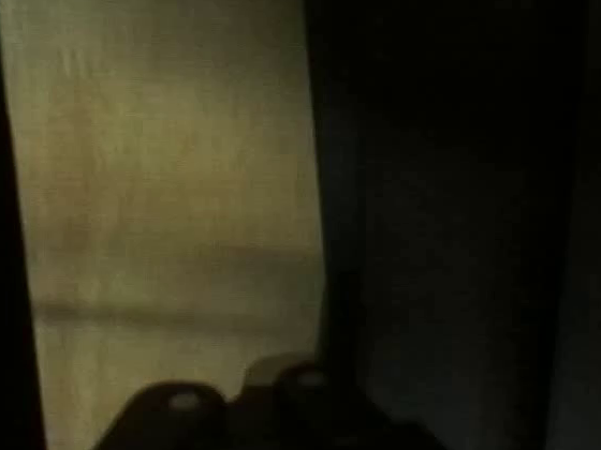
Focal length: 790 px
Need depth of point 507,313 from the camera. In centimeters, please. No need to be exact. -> approx. 15cm
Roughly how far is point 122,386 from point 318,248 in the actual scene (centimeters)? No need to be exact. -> approx. 7cm
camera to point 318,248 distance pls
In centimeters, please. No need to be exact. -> approx. 18cm
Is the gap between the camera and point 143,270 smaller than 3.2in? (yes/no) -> no
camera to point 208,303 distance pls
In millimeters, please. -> approx. 193mm
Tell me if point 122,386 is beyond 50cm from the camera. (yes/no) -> no
